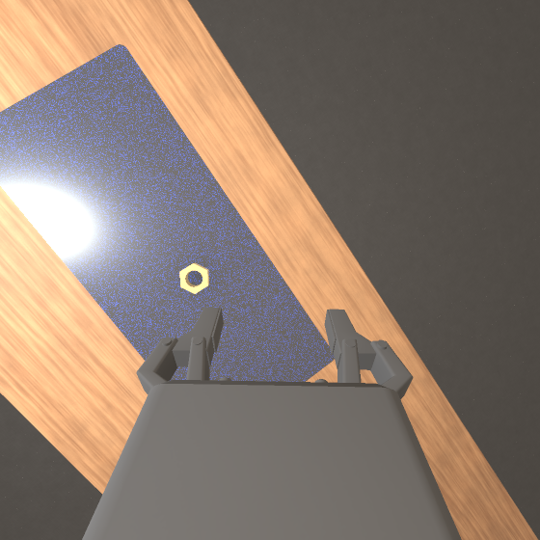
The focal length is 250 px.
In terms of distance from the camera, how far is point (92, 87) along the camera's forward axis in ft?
1.12

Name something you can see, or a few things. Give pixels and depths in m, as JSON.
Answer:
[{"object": "nut", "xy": [186, 282], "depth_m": 0.361}]

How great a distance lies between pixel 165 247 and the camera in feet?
1.21

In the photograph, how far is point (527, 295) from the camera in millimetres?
1479

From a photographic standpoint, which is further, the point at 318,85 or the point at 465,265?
the point at 465,265

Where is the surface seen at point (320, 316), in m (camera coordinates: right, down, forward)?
(0.084, 0.078, 0.415)

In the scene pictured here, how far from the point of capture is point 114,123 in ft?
1.14

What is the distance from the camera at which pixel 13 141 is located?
13.02 inches

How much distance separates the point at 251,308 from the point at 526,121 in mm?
1982

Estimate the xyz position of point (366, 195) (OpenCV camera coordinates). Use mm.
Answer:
(499, -385, 1282)

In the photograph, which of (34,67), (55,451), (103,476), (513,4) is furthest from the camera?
(513,4)

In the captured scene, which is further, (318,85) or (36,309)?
(318,85)

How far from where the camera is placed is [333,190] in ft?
4.11

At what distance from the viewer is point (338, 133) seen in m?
1.24

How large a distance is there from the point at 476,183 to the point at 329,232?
1.48m

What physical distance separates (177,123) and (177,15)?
0.482ft

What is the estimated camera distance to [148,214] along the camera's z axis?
362 millimetres

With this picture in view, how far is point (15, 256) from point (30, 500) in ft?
5.05
